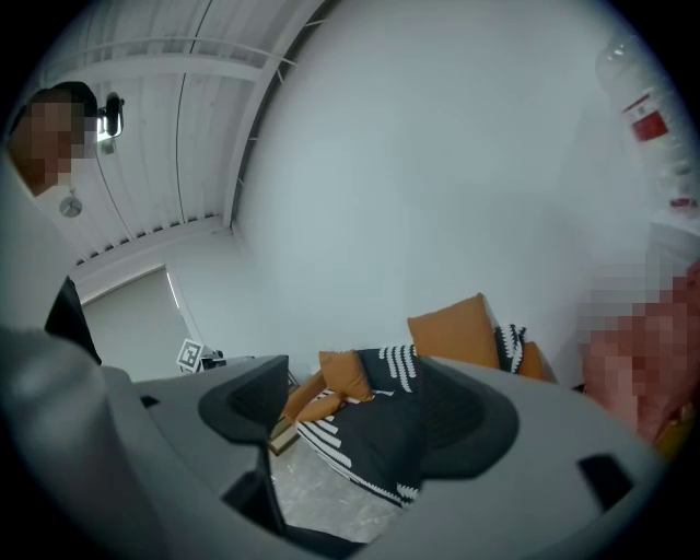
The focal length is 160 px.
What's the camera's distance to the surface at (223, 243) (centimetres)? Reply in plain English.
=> The range from the camera to the surface at (223, 243) is 183.5 centimetres.
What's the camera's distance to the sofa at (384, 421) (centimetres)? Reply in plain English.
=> The range from the camera to the sofa at (384, 421) is 72.6 centimetres.
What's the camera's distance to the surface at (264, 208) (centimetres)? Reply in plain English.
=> The range from the camera to the surface at (264, 208) is 135.9 centimetres.
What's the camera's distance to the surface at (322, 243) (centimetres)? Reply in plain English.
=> The range from the camera to the surface at (322, 243) is 104.0 centimetres.
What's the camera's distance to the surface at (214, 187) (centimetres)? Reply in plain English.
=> The range from the camera to the surface at (214, 187) is 140.6 centimetres.
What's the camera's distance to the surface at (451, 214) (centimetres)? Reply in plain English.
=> The range from the camera to the surface at (451, 214) is 55.5 centimetres.
